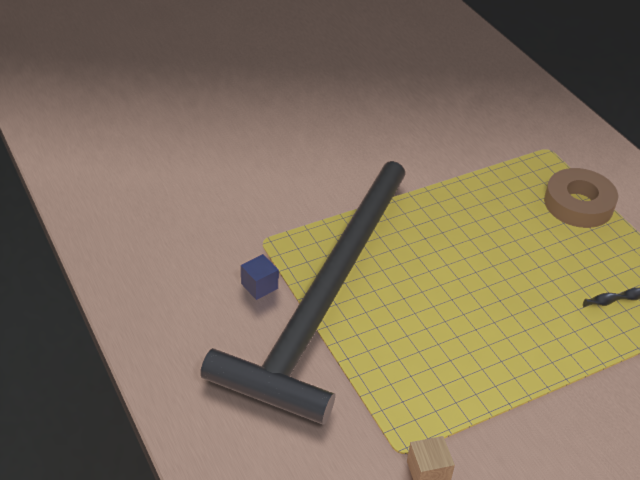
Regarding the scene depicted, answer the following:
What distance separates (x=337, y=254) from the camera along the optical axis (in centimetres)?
86.3

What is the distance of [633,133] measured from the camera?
2.28 metres

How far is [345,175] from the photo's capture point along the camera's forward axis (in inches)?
38.71

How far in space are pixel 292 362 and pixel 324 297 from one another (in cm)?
7.5

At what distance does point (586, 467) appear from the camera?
0.74 m

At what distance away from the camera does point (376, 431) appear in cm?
75.6

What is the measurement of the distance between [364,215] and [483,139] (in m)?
0.21

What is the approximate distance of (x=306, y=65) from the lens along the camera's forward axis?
1.13 metres

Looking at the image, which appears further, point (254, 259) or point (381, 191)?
point (381, 191)

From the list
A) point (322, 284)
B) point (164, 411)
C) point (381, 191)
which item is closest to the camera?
point (164, 411)

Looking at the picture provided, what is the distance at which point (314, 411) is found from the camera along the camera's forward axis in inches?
29.28

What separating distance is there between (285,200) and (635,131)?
5.165 ft

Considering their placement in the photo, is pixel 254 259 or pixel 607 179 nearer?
pixel 254 259

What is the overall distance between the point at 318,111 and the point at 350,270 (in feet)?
0.86

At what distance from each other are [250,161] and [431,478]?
0.42m

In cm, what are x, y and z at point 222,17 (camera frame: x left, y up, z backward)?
(12.5, 28.5, -119.8)

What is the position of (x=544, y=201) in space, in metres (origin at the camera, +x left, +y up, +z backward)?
(-0.230, 0.039, -0.960)

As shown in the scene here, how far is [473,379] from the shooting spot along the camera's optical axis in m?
0.79

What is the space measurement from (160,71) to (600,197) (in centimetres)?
52.3

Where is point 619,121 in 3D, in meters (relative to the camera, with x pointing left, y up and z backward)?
(-0.740, 0.293, -2.313)

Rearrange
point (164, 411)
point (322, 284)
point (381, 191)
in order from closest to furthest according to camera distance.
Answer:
1. point (164, 411)
2. point (322, 284)
3. point (381, 191)

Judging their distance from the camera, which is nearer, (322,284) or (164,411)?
(164,411)

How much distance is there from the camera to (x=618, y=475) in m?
0.73
